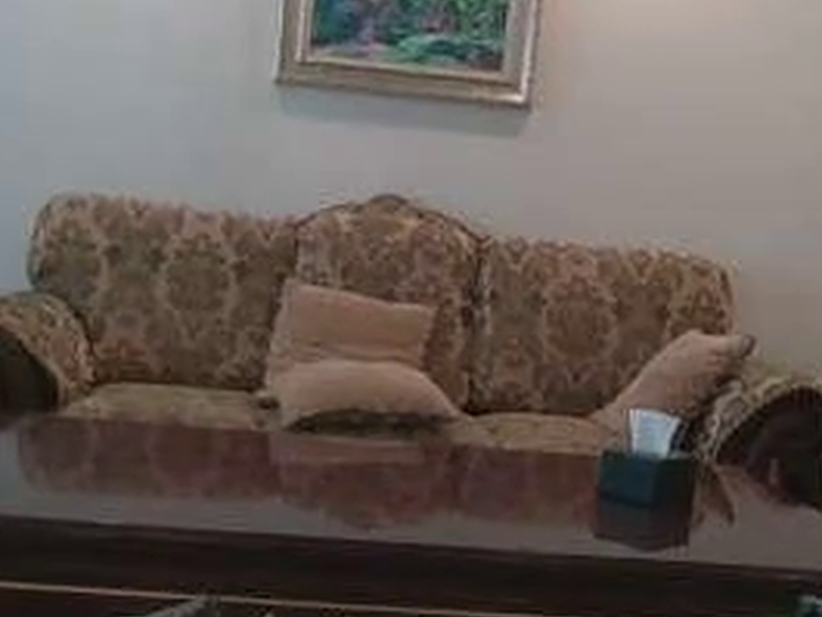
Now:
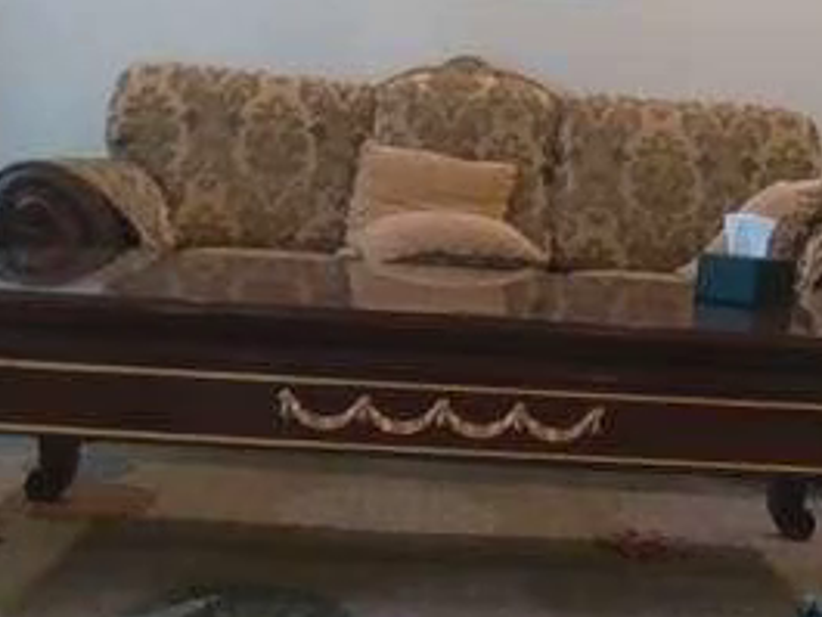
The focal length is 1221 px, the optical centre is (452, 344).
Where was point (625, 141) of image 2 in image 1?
[542, 285]
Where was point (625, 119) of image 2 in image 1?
[543, 264]
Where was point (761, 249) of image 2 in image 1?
[663, 446]
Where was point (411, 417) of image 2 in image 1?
out of view
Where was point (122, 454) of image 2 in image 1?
hidden
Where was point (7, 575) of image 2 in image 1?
out of view
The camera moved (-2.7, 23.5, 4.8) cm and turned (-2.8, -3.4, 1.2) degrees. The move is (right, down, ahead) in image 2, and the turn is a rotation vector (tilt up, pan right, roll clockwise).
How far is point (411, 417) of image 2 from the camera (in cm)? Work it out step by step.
In image 1: out of view, so can't triangulate
Depth by eye ≈ 173.5 cm
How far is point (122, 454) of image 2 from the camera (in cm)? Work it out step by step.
In image 1: hidden, so can't triangulate
Depth by eye ≈ 276.5 cm
